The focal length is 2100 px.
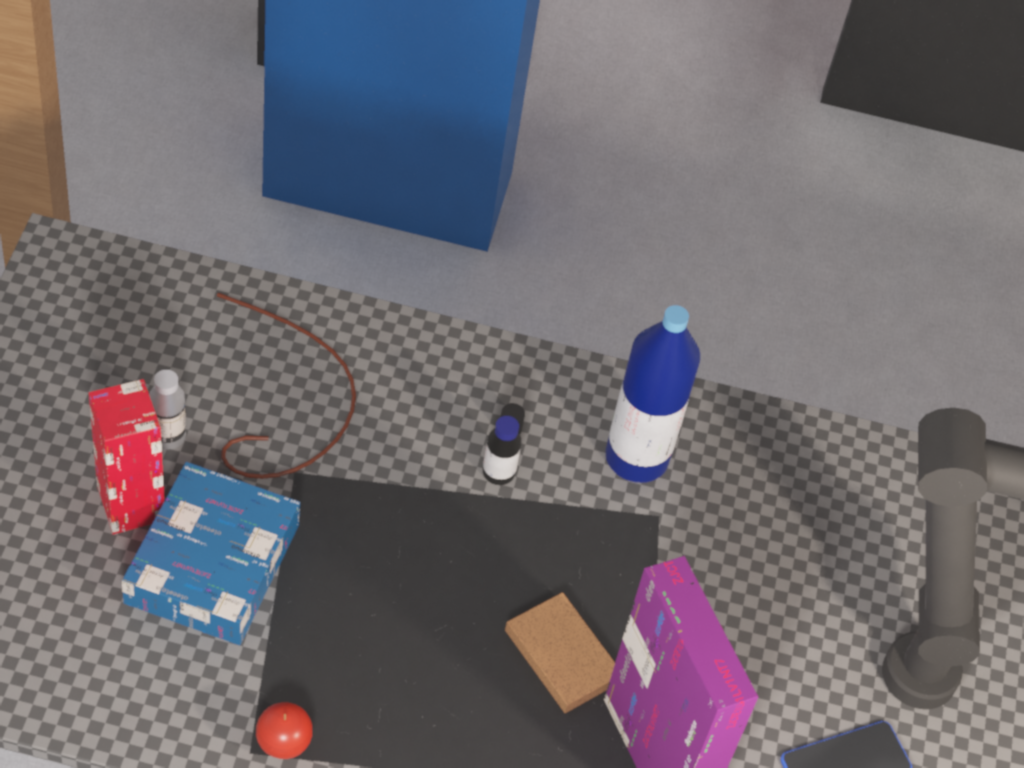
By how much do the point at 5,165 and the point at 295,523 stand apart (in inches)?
45.63

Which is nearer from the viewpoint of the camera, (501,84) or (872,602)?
(872,602)

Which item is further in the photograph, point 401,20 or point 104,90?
point 104,90

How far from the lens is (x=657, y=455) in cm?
276.7

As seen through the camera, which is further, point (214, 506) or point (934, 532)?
point (214, 506)

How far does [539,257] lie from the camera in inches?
162.70

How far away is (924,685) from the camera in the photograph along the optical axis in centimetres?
264.0

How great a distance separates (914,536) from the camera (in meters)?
2.81

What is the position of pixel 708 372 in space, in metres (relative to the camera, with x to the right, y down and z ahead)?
(0.375, -0.022, 4.012)

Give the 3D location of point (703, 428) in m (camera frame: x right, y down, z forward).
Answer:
(0.262, 0.061, 2.879)

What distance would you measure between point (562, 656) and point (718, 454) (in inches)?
15.84

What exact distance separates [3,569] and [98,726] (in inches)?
9.95

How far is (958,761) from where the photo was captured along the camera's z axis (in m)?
2.62

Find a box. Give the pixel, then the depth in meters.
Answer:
(678,677), 2.351 meters

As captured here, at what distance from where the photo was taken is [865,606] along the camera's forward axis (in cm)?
274.0

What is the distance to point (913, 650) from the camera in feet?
8.60

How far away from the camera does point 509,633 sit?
8.700 ft

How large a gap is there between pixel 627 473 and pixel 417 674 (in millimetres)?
411
